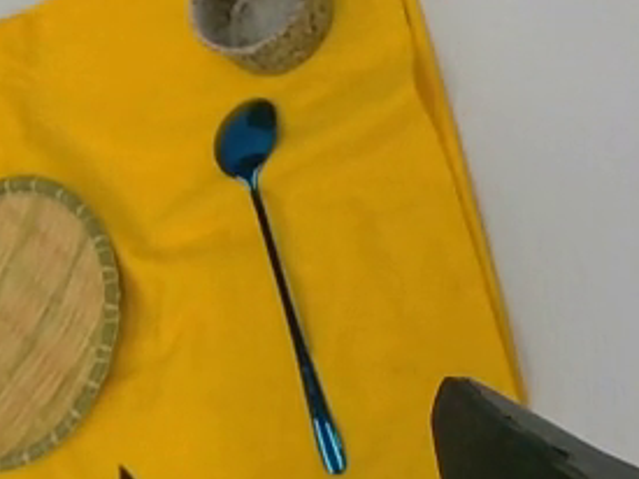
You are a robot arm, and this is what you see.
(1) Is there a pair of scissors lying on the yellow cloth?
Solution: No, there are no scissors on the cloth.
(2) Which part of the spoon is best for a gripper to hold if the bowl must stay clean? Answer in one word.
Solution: Handle
(3) Depth reading at pixel [77, 168]? In centimetres, please.
Solution: 54.4
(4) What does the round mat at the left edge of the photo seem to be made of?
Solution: Woven bamboo or straw
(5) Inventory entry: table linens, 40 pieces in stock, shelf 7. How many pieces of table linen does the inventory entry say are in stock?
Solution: The entry says 40 pieces are in stock.
